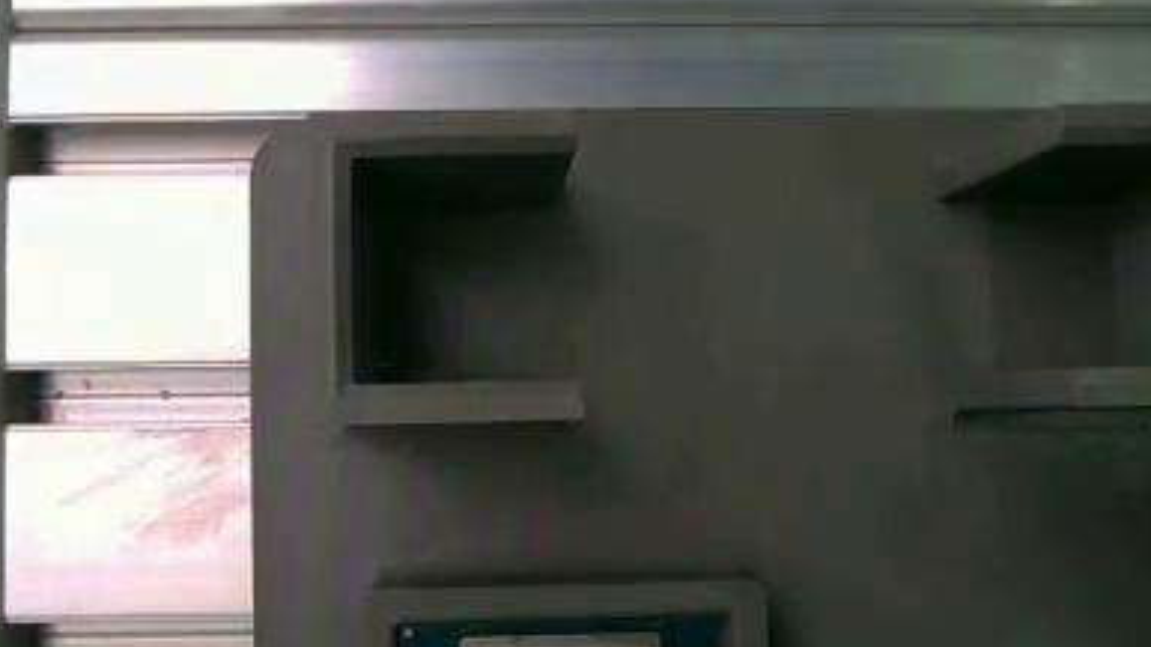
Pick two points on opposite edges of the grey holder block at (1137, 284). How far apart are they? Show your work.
Actual size: about 3.8 cm
Endpoints: (1130, 108), (1142, 406)
Apparent size = sqrt((1142 - 1130)^2 + (406 - 108)^2) = 298 px
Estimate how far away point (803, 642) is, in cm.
18.1
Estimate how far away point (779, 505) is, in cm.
18.2
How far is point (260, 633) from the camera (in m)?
0.18
